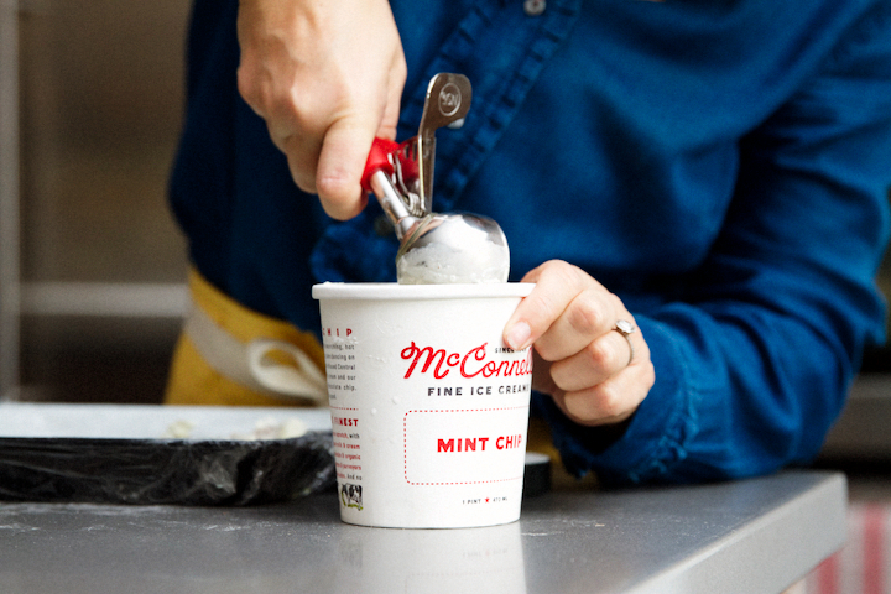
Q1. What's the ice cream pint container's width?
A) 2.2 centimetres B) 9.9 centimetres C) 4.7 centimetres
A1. B

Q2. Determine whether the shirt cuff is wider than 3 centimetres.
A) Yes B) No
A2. A

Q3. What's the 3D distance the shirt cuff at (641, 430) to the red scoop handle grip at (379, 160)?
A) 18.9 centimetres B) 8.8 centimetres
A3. A

